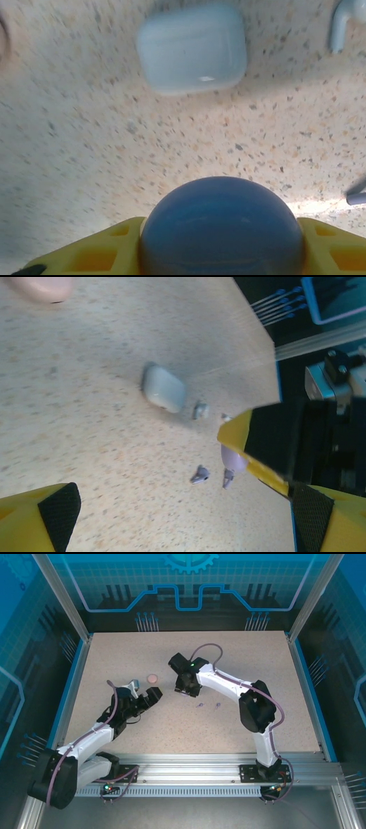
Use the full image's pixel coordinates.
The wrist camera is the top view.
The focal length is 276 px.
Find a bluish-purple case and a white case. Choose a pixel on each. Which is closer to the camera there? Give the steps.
Bluish-purple case: at (222, 218), depth: about 7.1 cm
White case: at (193, 47), depth: about 14.0 cm
Compare the depths: 7.1 < 14.0
Answer: bluish-purple case
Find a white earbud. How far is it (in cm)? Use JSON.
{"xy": [355, 14], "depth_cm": 12.9}
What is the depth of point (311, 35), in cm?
14.5
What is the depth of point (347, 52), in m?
0.144
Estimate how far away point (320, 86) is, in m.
0.151
